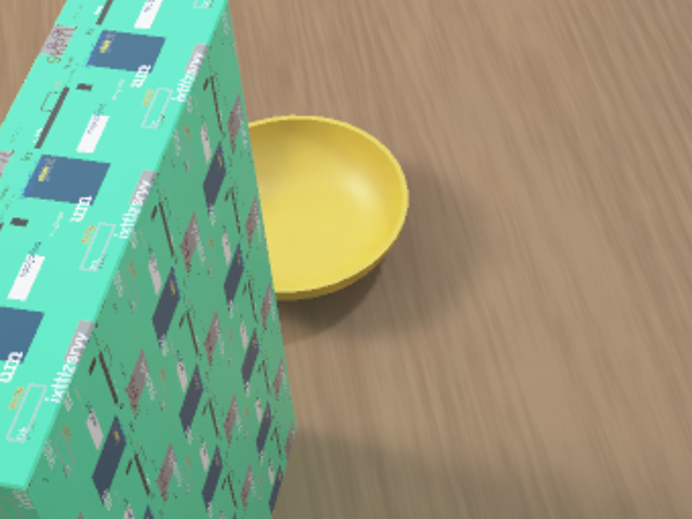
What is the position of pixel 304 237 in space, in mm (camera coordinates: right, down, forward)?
(-24, -13, 790)

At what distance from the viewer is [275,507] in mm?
688

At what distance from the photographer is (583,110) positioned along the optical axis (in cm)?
84.7

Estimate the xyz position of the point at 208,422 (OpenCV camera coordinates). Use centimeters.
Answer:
(-5.3, 6.4, 54.0)

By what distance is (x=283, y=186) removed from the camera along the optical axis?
0.815 meters

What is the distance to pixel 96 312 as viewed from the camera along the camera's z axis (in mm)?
402

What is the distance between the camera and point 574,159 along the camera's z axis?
82.2 centimetres

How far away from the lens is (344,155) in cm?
80.9

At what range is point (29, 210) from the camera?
427 millimetres

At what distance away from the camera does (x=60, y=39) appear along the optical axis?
0.475 meters
